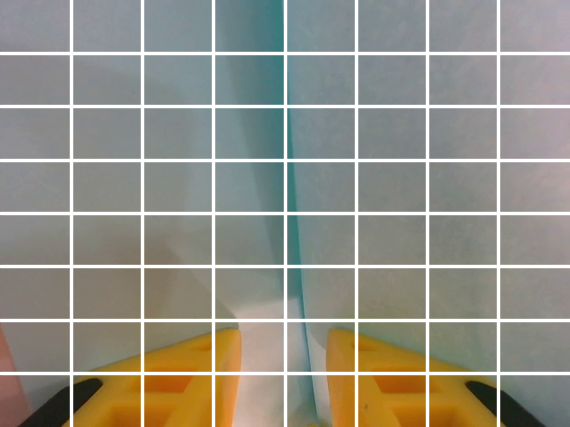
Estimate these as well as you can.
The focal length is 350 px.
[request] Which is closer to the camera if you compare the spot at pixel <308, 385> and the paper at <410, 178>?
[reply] the paper at <410, 178>
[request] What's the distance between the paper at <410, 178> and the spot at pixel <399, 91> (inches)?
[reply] 0.6 inches
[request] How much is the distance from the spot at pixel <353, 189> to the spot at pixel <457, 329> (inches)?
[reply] 1.3 inches
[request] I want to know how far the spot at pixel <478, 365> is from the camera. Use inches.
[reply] 2.5 inches
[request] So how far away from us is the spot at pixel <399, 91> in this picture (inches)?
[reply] 2.2 inches
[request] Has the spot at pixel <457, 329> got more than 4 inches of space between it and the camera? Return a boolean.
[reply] false
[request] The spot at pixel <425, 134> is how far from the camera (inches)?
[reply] 2.2 inches
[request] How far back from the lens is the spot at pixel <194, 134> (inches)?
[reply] 2.5 inches
